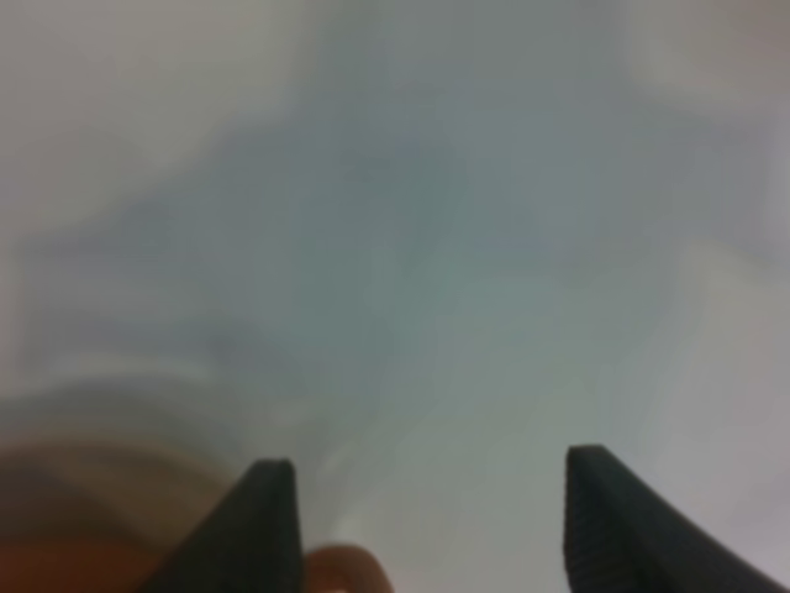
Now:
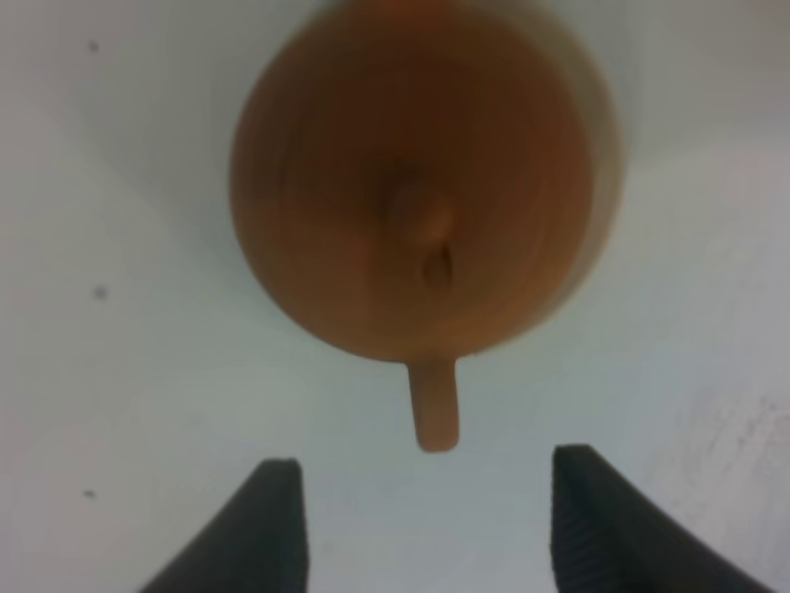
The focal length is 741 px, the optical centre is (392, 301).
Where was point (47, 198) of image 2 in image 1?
out of view
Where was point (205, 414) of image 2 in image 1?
out of view
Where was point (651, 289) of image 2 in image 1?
out of view
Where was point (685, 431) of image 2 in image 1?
out of view
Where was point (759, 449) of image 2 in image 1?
out of view
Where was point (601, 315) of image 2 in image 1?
out of view
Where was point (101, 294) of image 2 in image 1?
out of view
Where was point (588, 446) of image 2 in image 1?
on the gripper
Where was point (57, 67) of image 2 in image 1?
out of view
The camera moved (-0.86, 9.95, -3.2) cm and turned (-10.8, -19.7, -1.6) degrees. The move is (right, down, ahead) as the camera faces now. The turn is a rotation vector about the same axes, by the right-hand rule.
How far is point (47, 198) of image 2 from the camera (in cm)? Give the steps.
In image 1: out of view, so can't triangulate
Estimated depth ≈ 23.0 cm
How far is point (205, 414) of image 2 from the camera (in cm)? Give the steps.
In image 1: out of view, so can't triangulate
Estimated depth ≈ 24.6 cm
